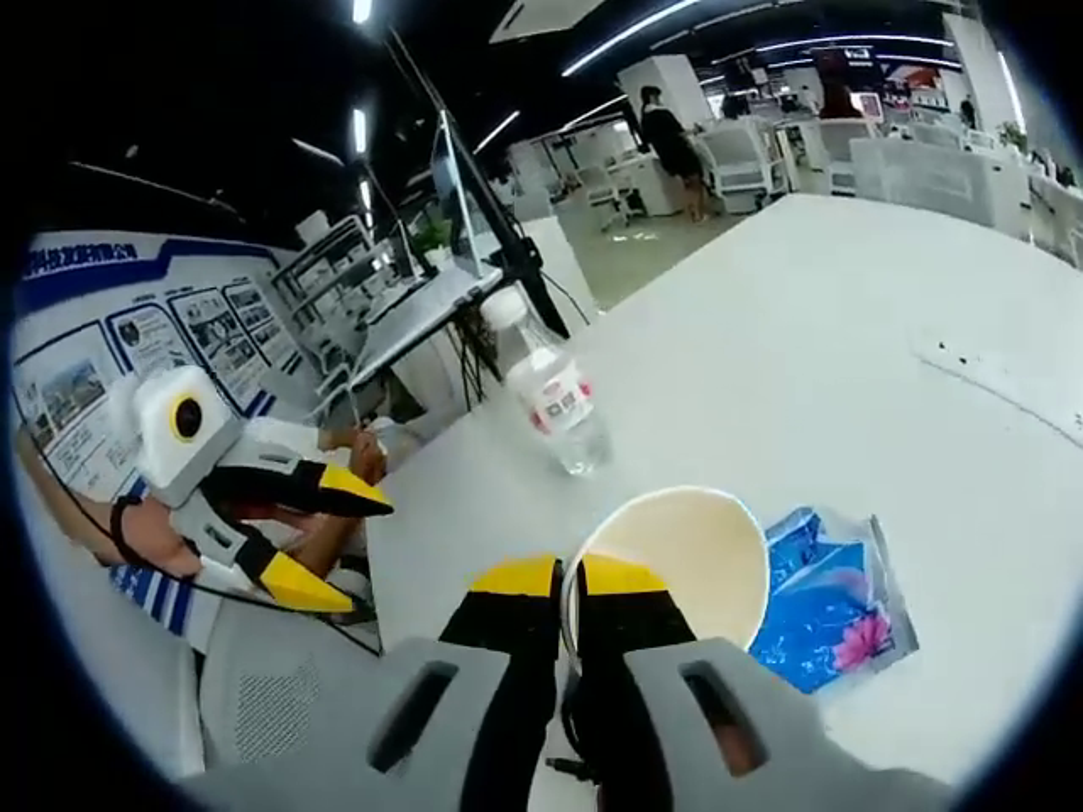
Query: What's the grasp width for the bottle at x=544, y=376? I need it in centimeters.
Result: 5.0
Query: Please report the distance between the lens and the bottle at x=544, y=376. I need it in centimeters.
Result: 26.0
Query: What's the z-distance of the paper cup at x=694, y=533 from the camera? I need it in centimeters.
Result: 10.9
